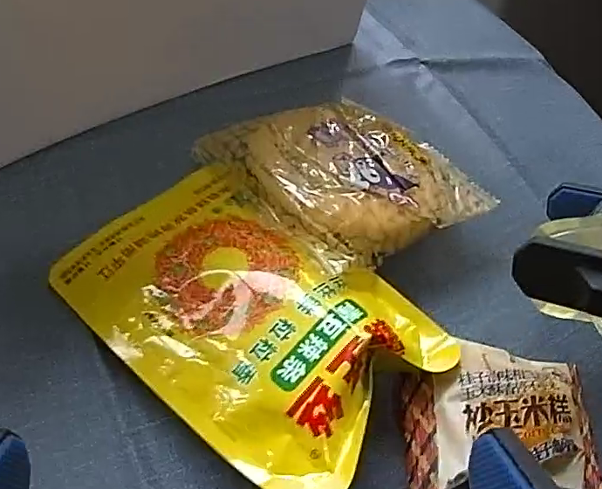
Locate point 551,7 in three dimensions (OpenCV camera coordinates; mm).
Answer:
(425, -398, 767)

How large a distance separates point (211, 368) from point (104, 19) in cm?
13.3

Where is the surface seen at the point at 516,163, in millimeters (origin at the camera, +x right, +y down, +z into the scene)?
(113, -43, 261)

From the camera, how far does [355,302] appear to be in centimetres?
16.5

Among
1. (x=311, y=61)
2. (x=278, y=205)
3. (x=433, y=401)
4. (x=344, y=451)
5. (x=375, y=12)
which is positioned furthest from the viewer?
(x=375, y=12)

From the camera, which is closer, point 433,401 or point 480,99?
point 433,401

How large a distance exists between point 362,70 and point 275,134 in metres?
0.10

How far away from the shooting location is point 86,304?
0.548ft

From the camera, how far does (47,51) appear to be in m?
0.17

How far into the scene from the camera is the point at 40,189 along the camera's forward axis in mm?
194

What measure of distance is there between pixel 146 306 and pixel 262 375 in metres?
0.05

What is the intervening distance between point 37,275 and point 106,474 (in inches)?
2.96

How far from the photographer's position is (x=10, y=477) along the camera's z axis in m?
0.09

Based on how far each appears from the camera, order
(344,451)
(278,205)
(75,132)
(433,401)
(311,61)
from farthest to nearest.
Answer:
(311,61) → (75,132) → (278,205) → (433,401) → (344,451)

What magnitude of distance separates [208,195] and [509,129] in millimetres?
176

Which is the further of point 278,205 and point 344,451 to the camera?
point 278,205

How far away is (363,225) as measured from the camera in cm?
18.4

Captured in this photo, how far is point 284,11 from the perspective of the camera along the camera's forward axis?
241 mm

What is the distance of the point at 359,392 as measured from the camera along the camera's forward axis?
0.484ft

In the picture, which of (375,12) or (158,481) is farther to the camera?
(375,12)

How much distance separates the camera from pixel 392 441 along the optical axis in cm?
16.5

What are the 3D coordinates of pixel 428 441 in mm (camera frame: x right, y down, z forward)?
(40, 60, 154)

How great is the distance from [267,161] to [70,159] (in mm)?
84
